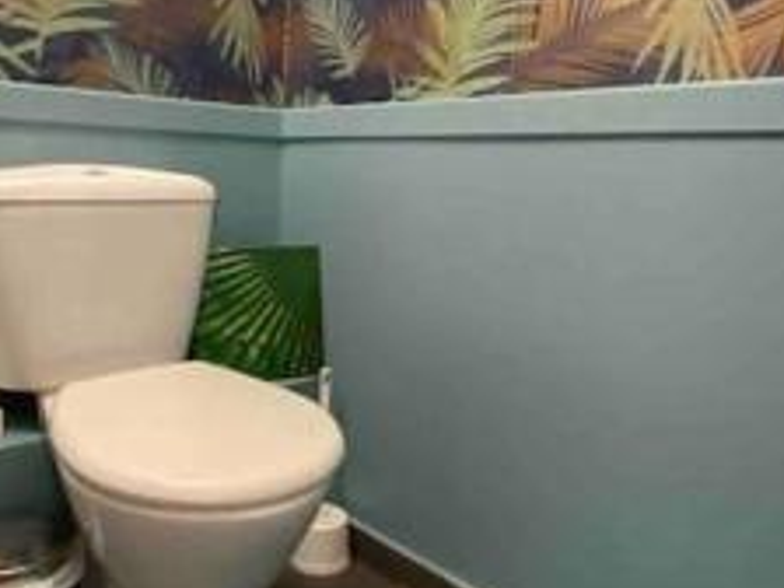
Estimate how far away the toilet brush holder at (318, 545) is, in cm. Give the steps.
Endpoints: (324, 502), (324, 579)
Actual size ≈ 14.2 cm
Apparent size = 579 − 502 = 77 px
Focal length ≈ 740 px
Depth = focal length × actual size / apparent size = 740 × 14.2 / 77 = 136.5 cm
